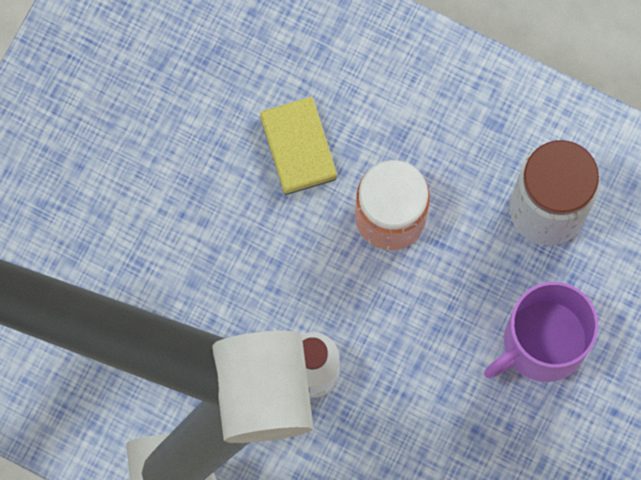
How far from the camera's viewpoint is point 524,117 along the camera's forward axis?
243.1 centimetres

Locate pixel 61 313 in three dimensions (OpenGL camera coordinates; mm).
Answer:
(-201, -57, -1815)

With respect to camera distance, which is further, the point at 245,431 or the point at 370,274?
the point at 370,274

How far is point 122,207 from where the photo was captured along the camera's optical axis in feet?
7.912

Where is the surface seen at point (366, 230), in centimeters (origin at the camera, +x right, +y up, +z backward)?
(4.6, 0.9, -235.3)

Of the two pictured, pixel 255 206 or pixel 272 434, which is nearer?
pixel 272 434

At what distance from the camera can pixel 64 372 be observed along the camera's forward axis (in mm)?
2376

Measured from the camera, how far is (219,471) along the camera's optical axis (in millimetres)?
2355

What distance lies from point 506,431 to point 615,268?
0.203m

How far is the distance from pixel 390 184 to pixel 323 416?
0.819 ft

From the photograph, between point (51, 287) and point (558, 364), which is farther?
point (558, 364)

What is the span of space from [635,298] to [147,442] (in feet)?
1.808

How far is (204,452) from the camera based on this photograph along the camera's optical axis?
1.882m

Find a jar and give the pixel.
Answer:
(392, 205)

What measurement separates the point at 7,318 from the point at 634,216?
2.618 feet

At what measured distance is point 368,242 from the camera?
2393 mm

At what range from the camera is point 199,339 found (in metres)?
1.736

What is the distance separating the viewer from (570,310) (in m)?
2.380

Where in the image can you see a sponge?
(298, 146)
